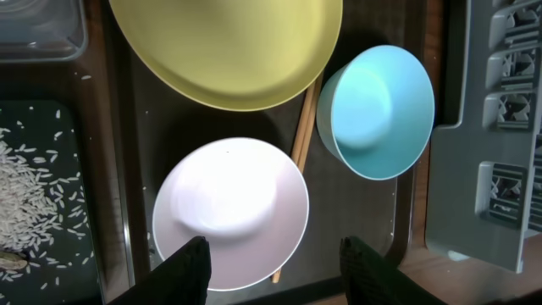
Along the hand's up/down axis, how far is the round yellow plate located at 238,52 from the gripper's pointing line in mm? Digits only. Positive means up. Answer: +46
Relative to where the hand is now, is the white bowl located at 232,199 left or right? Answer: left
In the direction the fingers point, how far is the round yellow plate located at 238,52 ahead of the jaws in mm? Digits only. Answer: 178
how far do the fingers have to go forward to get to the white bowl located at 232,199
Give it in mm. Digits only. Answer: 134
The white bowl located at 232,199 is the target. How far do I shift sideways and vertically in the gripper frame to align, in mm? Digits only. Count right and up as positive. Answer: (-36, -75)
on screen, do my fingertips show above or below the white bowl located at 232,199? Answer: below
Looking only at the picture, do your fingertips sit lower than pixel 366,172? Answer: yes
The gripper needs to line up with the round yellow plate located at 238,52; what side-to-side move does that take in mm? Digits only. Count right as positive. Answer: -29
